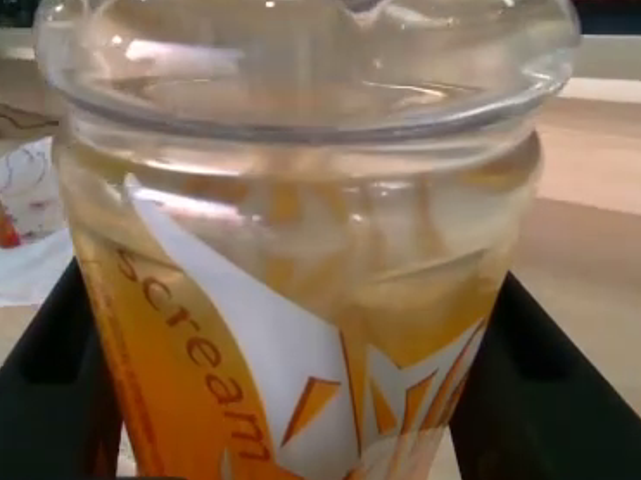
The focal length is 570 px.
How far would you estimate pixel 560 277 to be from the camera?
0.556 metres

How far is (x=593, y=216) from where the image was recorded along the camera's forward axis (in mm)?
634

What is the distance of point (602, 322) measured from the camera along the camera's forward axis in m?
0.505

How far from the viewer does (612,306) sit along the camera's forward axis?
1.706ft

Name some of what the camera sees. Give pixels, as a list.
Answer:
- bottle (308, 270)

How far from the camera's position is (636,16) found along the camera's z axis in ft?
6.073

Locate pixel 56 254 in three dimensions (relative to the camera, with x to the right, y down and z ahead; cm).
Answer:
(-27.9, 1.6, 56.1)

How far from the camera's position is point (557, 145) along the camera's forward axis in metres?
0.634

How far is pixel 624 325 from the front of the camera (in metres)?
0.499

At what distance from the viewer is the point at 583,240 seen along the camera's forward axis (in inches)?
23.66

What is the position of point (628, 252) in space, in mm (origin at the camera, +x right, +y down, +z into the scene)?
(286, 12, 580)
